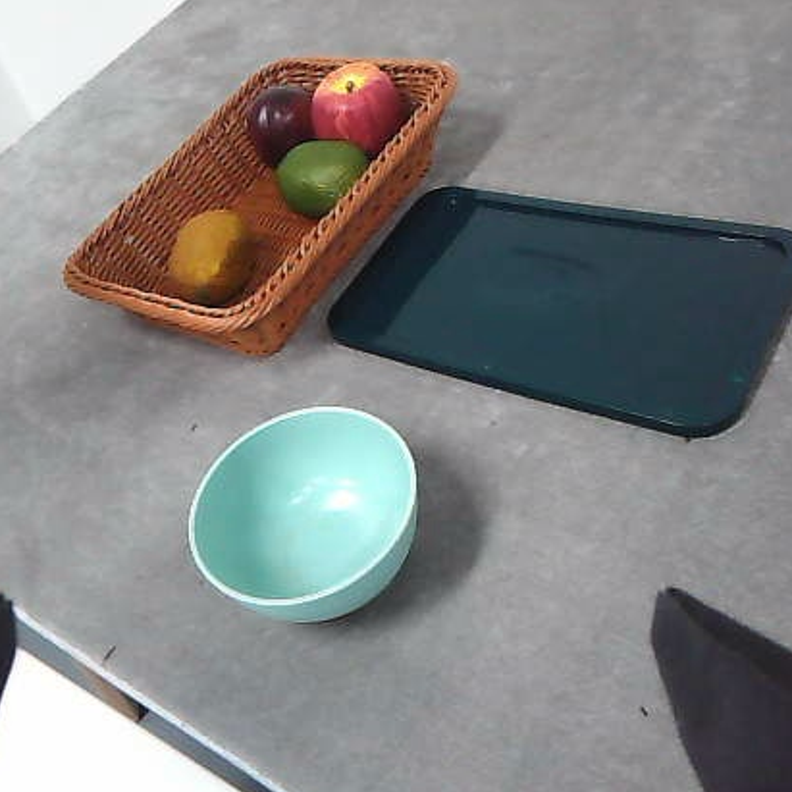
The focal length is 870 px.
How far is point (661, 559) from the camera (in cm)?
41.7
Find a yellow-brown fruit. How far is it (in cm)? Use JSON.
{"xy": [209, 251], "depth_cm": 60.4}
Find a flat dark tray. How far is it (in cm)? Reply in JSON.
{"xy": [571, 301], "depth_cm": 54.1}
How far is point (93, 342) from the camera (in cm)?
66.3
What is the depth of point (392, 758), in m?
0.393
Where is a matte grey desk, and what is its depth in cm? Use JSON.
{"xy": [779, 530], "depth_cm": 41.0}
